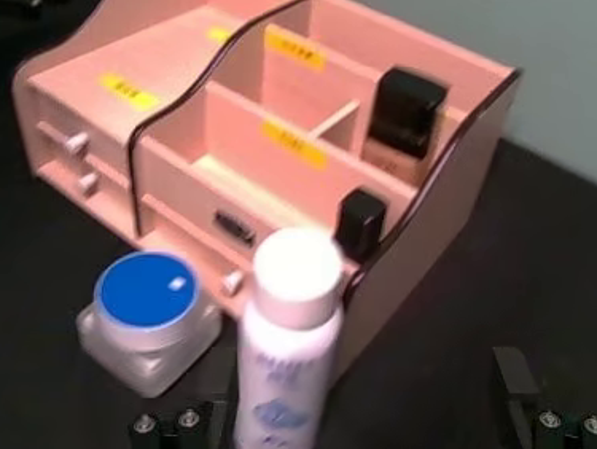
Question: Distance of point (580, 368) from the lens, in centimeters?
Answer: It's roughly 39.7 centimeters from the lens.

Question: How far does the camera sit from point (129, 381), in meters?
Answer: 0.357 meters, roughly.

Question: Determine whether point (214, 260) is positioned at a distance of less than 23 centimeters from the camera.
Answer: No.

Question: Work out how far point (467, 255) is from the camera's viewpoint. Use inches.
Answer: Maybe 18.0 inches.

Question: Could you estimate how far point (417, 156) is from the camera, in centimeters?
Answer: It's 36.1 centimeters away.

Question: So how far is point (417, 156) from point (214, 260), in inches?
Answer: It comes to 5.7 inches.

